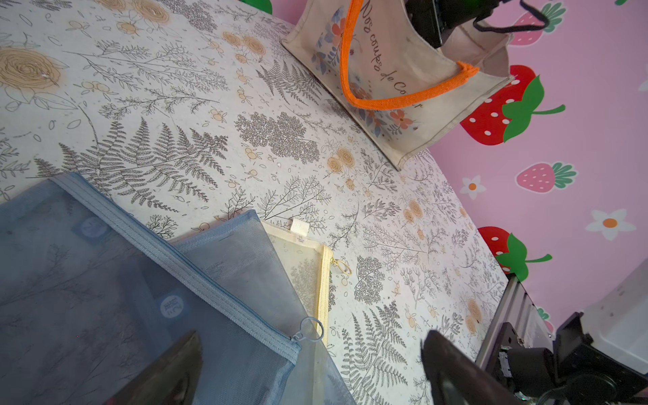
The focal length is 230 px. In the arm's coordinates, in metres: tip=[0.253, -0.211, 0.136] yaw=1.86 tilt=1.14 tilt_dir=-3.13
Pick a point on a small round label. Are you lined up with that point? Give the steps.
Small round label: at (172, 305)
Spot straight below the gripper: (236, 356)
Offset right in the image ≈ -0.056 m
Offset up in the image ≈ 0.029 m
Image right, in the arm's axes = (cos(yaw), sin(yaw)) = (cos(1.86), sin(1.86)) = (-0.285, 0.958)
Image up, in the arm's axes = (-sin(yaw), cos(yaw)) = (-0.958, -0.285)
Move = offset right × image right + offset up × image up = -0.056 × (-0.285, 0.958) + 0.029 × (-0.958, -0.285) = (-0.012, -0.062) m
New position = tip + move = (0.253, -0.211) + (-0.012, -0.062) = (0.241, -0.273) m
Length of the move = √((-0.012)² + (-0.062)²) = 0.063 m
Lined up (within 0.02 m)? 0.063 ≥ 0.02, so no
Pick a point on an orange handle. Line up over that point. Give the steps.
Orange handle: at (401, 102)
Spot straight below the gripper: (236, 356)
Offset right in the image ≈ 0.154 m
Offset up in the image ≈ 0.300 m
Image right, in the arm's axes = (cos(yaw), sin(yaw)) = (cos(1.86), sin(1.86)) = (-0.285, 0.958)
Image up, in the arm's axes = (-sin(yaw), cos(yaw)) = (-0.958, -0.285)
Move = offset right × image right + offset up × image up = 0.154 × (-0.285, 0.958) + 0.300 × (-0.958, -0.285) = (-0.331, 0.062) m
New position = tip + move = (0.253, -0.211) + (-0.331, 0.062) = (-0.078, -0.149) m
Length of the move = √((-0.331)² + 0.062²) = 0.337 m
Lined up to begin with (within 0.02 m)? 0.337 ≥ 0.02, so no
